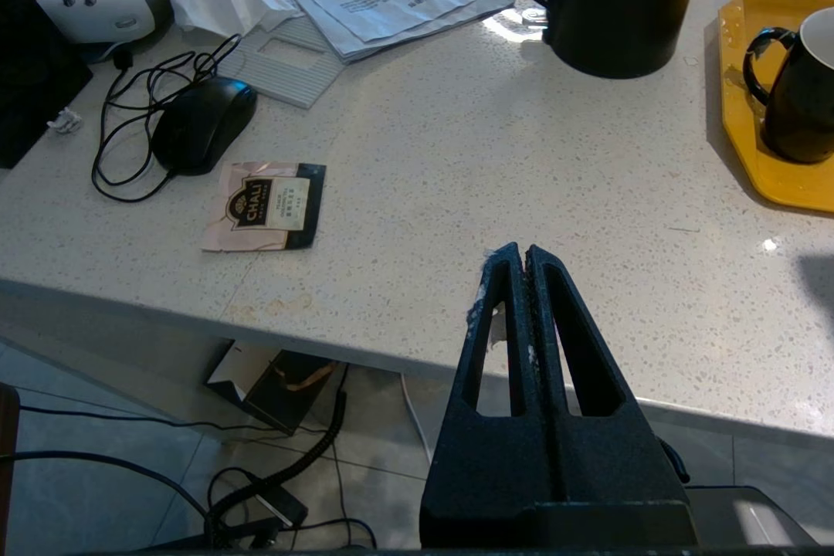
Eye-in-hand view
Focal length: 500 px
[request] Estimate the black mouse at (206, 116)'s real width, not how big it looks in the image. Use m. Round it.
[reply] 0.07 metres
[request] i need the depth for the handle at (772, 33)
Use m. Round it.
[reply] 0.41 metres
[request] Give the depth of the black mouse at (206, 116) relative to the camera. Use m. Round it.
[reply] 0.45 metres
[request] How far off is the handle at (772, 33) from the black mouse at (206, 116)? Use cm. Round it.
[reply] 50 centimetres
